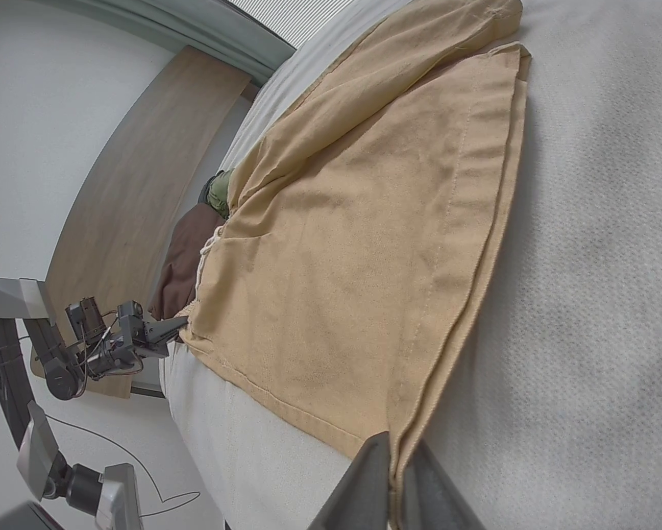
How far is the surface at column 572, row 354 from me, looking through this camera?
Roughly 5.6 cm from the viewpoint.
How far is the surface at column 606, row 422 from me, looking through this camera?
Roughly 4.0 cm from the viewpoint.
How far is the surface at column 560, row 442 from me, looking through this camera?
Roughly 4.9 cm from the viewpoint.
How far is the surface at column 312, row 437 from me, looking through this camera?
Roughly 13.9 cm from the viewpoint.
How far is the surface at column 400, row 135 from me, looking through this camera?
Roughly 15.2 cm from the viewpoint.
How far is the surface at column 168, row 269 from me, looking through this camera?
Roughly 56.2 cm from the viewpoint.
